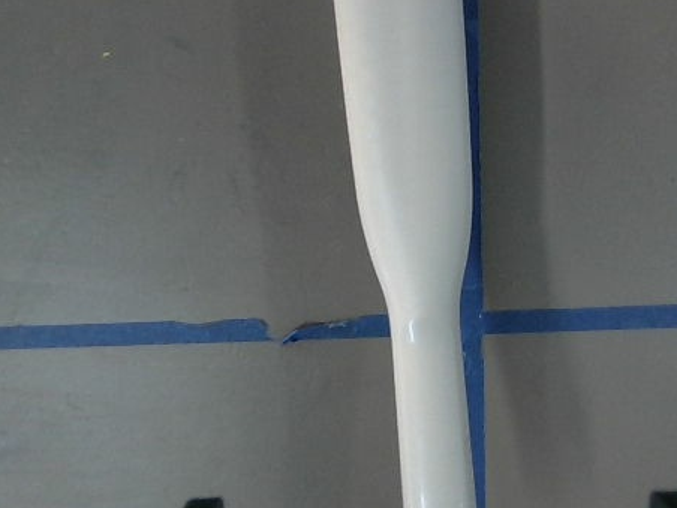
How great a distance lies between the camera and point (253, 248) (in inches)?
11.07

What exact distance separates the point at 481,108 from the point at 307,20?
73 millimetres

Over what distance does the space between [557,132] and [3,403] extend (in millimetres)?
256

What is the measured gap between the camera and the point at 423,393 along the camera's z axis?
22.2cm

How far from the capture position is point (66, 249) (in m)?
0.29

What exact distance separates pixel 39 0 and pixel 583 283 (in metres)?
0.24

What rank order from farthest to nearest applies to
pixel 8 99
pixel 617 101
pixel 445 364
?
pixel 8 99
pixel 617 101
pixel 445 364

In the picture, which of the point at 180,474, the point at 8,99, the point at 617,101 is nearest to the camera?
the point at 617,101

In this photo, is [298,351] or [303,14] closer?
[303,14]

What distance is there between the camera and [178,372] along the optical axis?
0.969 ft

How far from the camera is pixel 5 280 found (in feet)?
0.96

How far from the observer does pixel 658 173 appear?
0.26 metres

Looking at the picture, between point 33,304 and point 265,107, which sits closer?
point 265,107

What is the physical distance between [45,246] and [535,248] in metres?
0.20

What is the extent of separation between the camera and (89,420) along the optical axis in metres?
0.30

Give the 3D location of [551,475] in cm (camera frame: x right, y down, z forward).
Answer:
(9.1, 9.5, 29.1)

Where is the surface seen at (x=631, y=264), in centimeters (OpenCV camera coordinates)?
(11.7, 0.4, 26.9)

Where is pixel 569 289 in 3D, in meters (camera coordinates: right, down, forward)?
(0.093, 0.015, 0.274)

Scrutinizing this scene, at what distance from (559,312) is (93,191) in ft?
0.63

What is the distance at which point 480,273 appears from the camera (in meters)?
0.27

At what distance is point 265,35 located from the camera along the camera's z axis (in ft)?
0.86

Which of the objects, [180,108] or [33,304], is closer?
[180,108]

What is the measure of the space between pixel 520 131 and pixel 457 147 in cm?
6.0
